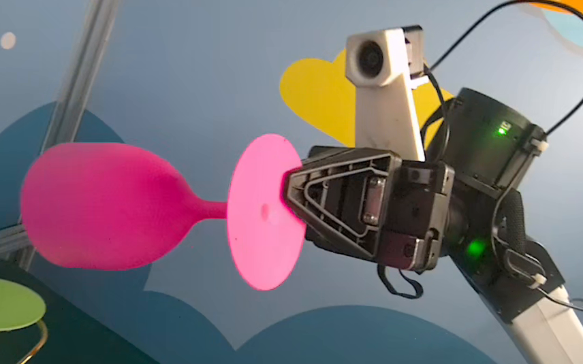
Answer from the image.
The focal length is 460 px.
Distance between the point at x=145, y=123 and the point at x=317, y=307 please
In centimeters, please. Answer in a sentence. Measured in 3D, the distance from the point at x=145, y=123 to the point at x=317, y=307 is 44.4 cm.
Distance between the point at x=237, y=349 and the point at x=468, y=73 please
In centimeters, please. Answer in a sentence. Measured in 3D, the distance from the point at x=237, y=349 to the point at x=468, y=73 is 60.1 cm.
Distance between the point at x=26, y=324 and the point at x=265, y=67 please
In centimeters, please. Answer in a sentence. Measured in 3D, the distance from the point at x=26, y=324 to the point at x=265, y=67 is 56.5 cm.
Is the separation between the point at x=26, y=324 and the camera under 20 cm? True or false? False
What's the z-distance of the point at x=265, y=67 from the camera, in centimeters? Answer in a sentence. Seen from the camera, the point at x=265, y=67 lies at a depth of 78.4 cm.
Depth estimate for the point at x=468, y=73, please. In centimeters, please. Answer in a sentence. The distance between the lens and the point at x=468, y=73 is 73.0 cm.
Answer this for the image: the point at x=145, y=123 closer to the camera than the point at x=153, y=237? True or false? False
